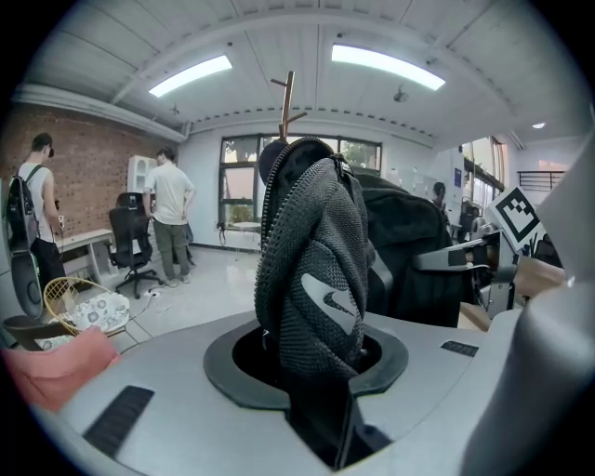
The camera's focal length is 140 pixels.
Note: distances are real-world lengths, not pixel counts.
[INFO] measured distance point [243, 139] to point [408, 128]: 3.5 meters
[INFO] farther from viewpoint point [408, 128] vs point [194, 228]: point [194, 228]
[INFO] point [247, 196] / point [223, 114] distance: 1.8 meters
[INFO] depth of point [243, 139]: 2.6 meters
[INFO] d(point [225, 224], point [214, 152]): 1.6 meters
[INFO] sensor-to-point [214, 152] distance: 2.5 meters
